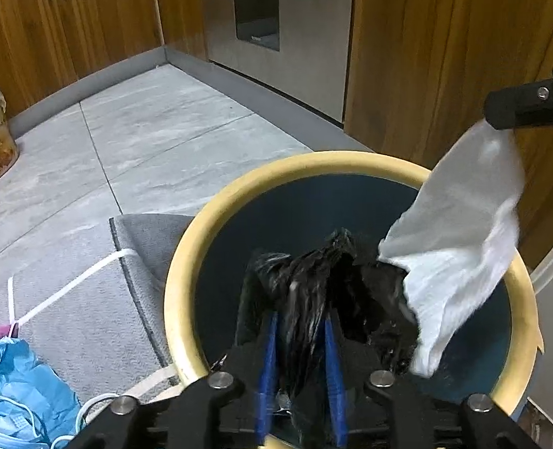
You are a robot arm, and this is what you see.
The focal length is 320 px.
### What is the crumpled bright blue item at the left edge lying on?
It is lying on the grey fabric with white stripes.

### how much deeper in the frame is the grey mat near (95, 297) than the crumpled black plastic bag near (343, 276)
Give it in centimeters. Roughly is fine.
9

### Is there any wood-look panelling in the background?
Yes, there is.

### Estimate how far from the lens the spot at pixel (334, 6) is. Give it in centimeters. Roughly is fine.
45

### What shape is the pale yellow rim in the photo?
Round, like a ring

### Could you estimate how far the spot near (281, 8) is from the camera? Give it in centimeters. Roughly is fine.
55

